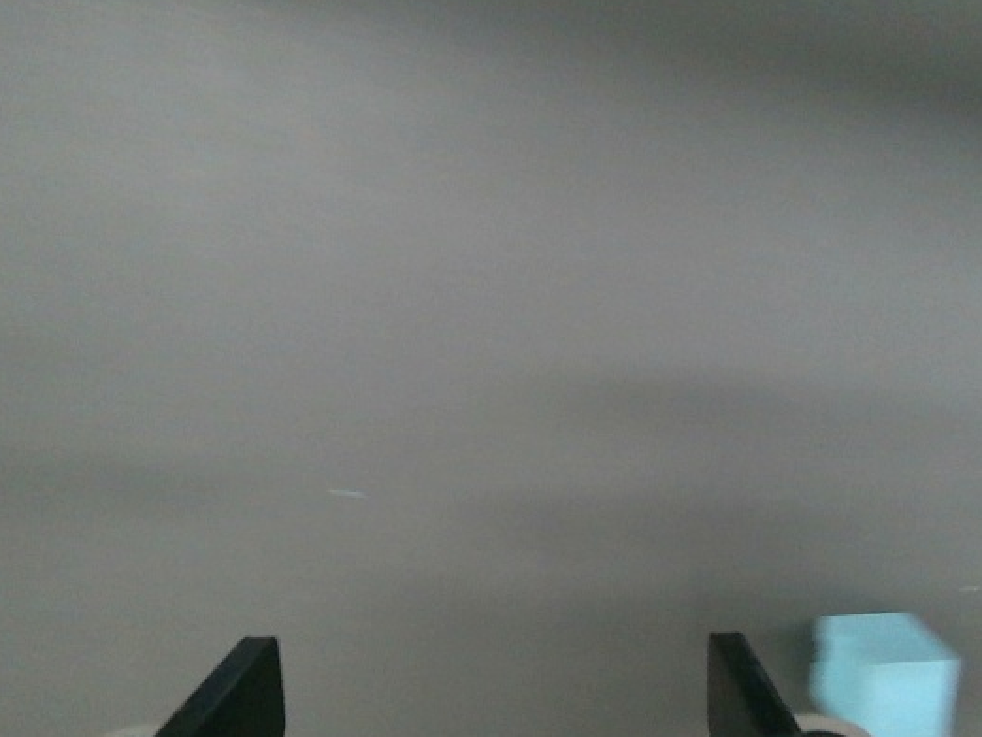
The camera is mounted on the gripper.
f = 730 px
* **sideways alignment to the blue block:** 22.0 cm right
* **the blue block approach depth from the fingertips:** 27.0 cm
